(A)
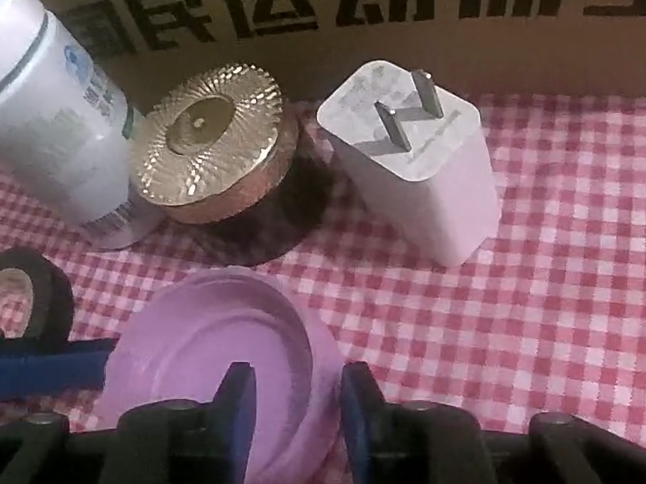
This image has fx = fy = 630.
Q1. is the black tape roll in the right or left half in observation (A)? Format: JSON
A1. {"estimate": "left"}

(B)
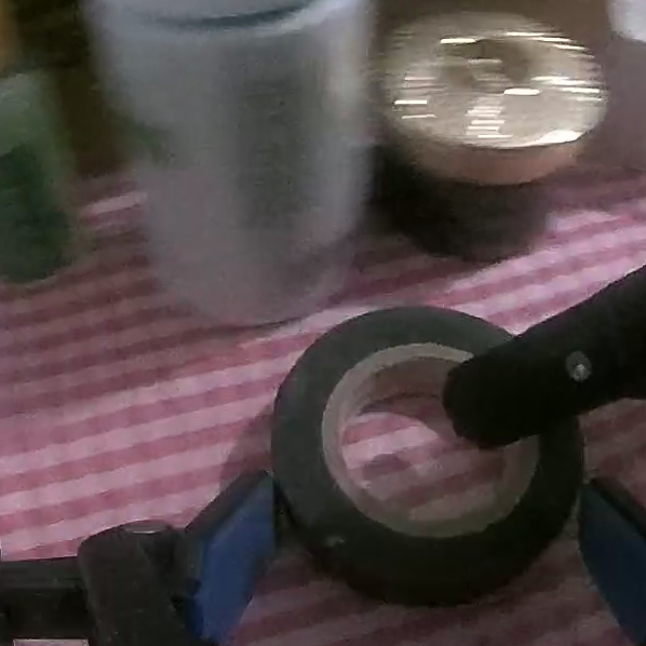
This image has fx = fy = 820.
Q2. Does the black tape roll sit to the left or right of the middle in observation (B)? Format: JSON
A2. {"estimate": "right"}

